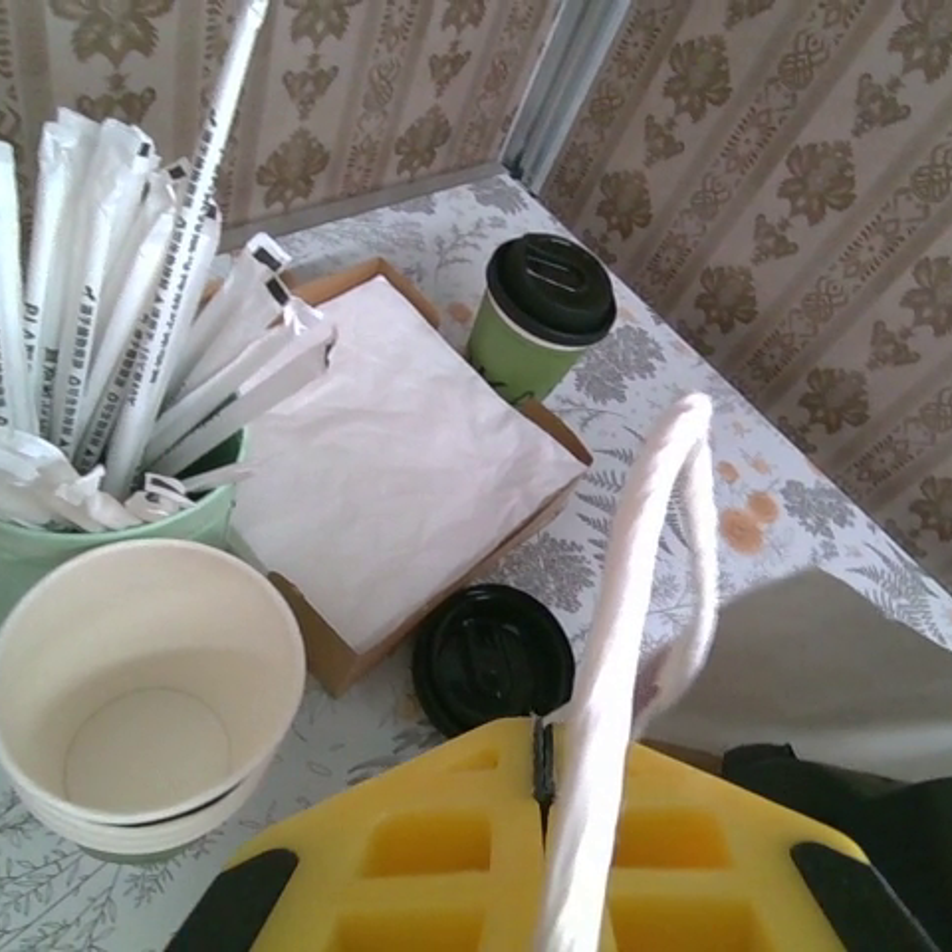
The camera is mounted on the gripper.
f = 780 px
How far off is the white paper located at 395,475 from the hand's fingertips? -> 0.367 metres
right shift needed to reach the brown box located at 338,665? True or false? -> False
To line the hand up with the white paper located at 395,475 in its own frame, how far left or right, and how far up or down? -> Left by 0.080 metres and down by 0.124 metres
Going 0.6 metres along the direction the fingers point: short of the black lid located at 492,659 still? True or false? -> False
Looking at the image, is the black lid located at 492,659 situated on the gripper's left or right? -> Left
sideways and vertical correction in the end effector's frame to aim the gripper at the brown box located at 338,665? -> Left by 0.097 metres and down by 0.178 metres
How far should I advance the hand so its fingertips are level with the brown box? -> 0.233 metres
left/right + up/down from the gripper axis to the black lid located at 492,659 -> Left by 0.023 metres and down by 0.208 metres
